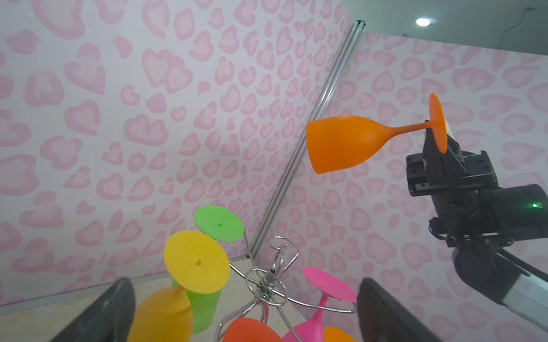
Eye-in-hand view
The scene depth at pixel (x=185, y=158) is 61 cm.
From the viewpoint of this photo, pixel (x=498, y=259) is 41 cm away.
The distance from the camera to pixel (x=218, y=289) is 25 cm.
Along the depth axis, pixel (x=297, y=84) lies beyond pixel (x=210, y=185) by 11 cm.
The z-distance from the camera to pixel (x=66, y=133) is 39 cm.
Going straight from pixel (x=185, y=158) to pixel (x=218, y=289) covers 43 cm.
